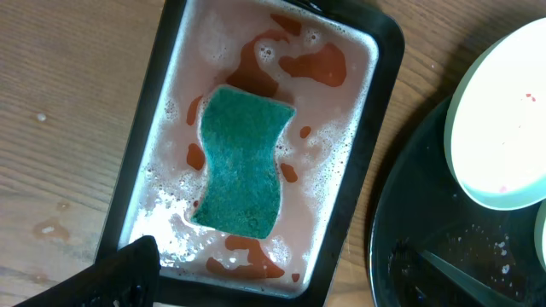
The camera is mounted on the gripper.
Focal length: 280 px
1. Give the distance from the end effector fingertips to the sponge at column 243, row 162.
The gap is 5.4 inches.
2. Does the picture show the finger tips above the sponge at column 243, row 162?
No.
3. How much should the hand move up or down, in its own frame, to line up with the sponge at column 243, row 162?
It's 1.3 inches down.
